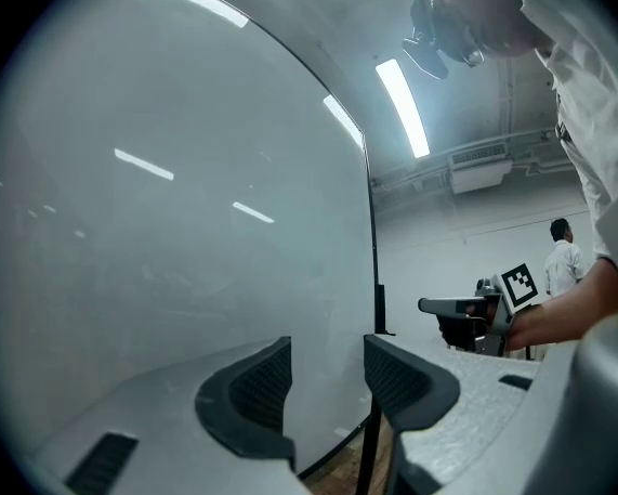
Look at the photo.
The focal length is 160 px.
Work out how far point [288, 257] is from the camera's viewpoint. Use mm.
Looks like 202 mm.
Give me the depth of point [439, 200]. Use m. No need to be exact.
About 2.48 m from the camera.
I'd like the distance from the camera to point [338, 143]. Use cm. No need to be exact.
39 cm, roughly.
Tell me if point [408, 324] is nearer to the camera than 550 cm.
yes
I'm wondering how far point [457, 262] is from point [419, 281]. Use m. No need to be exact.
roughly 0.72 m
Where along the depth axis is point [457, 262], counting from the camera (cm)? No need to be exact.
It's about 205 cm away.
